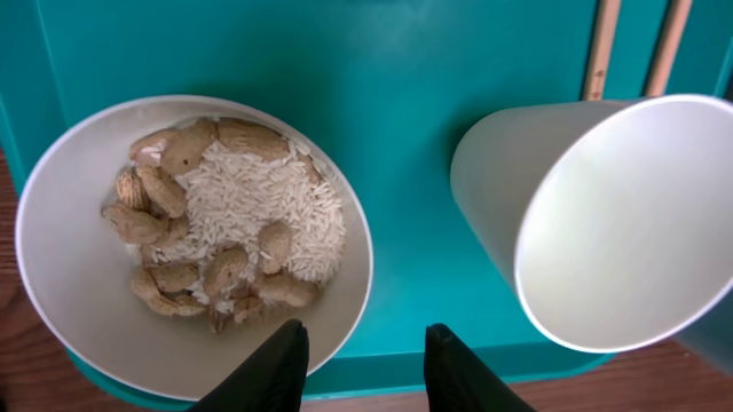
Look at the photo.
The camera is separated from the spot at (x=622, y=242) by 14.1 centimetres.
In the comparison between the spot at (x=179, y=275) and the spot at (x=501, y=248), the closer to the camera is the spot at (x=501, y=248).
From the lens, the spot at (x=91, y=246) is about 14.8 centimetres away.
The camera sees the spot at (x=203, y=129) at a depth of 14.4 centimetres.
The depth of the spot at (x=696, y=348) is 18.8 centimetres.
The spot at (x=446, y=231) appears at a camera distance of 19.1 centimetres.
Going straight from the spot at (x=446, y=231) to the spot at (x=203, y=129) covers 12.2 centimetres.
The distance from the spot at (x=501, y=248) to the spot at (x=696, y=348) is 16.1 centimetres.
